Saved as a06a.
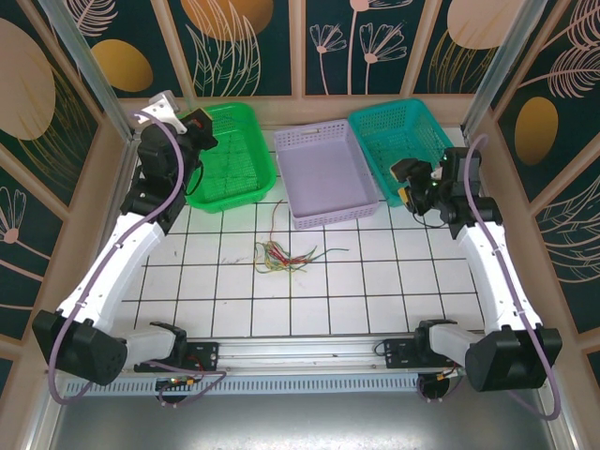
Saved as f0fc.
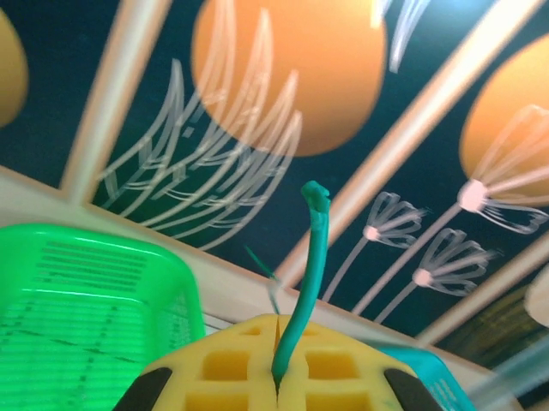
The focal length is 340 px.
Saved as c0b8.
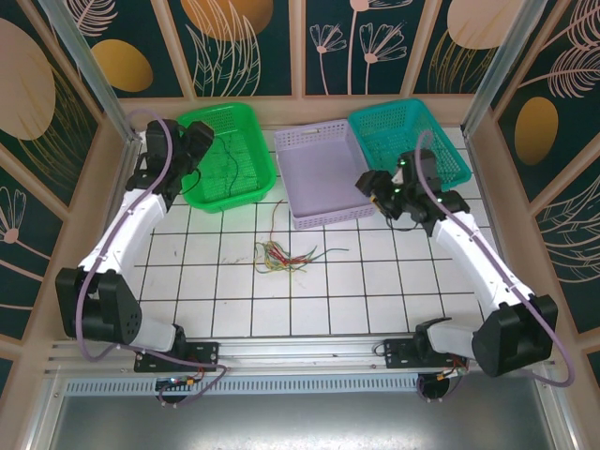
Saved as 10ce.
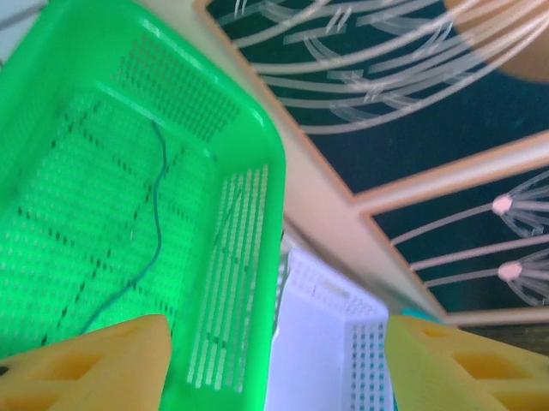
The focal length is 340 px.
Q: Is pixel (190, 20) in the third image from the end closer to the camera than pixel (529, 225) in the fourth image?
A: Yes
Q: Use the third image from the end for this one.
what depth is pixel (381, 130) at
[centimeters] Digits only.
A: 44.9
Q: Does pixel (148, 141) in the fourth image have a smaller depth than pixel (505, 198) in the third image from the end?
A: Yes
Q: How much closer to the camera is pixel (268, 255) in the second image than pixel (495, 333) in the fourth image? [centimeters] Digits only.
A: 9.0
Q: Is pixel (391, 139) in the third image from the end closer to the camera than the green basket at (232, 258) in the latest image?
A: No
